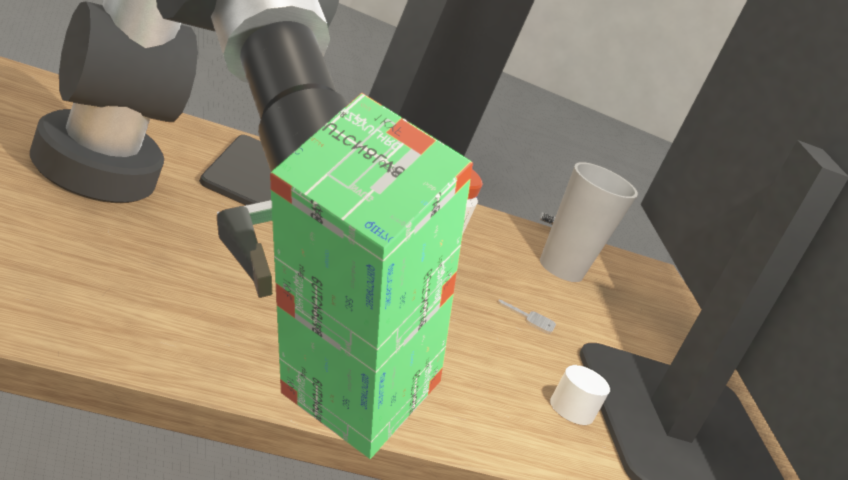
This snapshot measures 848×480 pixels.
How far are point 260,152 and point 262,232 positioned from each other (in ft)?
0.53

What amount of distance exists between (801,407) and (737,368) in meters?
0.11

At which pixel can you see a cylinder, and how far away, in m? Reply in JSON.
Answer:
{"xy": [579, 395], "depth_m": 1.095}

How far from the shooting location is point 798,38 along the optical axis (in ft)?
3.86

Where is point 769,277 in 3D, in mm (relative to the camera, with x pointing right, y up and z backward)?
(282, -31, -1066)

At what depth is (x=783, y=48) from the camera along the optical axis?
1.20 m

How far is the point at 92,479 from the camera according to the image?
1751mm

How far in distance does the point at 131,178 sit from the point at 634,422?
1.576 ft

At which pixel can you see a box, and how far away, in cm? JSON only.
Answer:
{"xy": [366, 269], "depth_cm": 59.9}

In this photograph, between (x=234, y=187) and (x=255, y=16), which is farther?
(x=234, y=187)

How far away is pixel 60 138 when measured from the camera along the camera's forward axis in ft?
3.64

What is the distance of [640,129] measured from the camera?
4363 millimetres

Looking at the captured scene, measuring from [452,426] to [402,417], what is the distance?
28.0 cm

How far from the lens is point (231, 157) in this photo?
1284 mm

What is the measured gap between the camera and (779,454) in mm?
1208

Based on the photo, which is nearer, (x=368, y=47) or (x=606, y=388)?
(x=606, y=388)

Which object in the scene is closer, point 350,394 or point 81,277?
point 350,394

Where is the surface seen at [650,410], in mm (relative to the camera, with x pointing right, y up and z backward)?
(201, -151, -1159)

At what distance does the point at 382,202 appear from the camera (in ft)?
1.94
